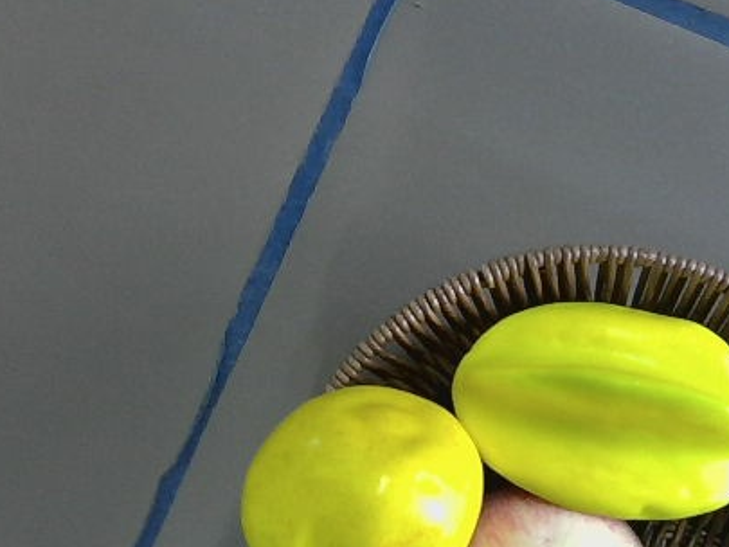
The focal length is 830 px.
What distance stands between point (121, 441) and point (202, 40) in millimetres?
171

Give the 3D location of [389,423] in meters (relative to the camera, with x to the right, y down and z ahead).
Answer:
(0.008, 0.045, 0.249)

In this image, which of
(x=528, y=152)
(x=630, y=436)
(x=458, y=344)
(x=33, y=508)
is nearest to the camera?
(x=630, y=436)

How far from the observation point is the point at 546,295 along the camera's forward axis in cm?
29.5

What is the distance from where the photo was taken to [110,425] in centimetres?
35.4

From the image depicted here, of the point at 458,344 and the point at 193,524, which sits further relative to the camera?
the point at 193,524

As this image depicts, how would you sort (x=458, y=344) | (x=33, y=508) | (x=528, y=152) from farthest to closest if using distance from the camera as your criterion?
(x=33, y=508) > (x=528, y=152) > (x=458, y=344)

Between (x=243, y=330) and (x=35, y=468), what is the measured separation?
0.350ft

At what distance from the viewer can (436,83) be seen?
1.116 feet

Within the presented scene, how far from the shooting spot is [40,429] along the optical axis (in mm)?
358

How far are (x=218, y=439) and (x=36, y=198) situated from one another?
0.419 ft

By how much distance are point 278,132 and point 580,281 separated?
0.457 ft

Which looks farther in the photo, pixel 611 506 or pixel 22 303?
pixel 22 303

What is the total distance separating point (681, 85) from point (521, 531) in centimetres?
18.8

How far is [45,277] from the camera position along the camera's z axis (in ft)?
1.178

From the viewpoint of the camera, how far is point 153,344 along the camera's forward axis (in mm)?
353

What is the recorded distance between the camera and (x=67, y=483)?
1.166ft

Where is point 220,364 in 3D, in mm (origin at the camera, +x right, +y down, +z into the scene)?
(-60, 38, 349)

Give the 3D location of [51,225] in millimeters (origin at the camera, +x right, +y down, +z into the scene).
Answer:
(-132, -20, 359)

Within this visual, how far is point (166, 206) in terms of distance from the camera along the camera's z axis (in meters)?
0.353

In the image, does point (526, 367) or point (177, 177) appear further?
point (177, 177)

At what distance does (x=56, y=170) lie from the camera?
14.16 inches

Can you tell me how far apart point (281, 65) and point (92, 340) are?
0.140 meters
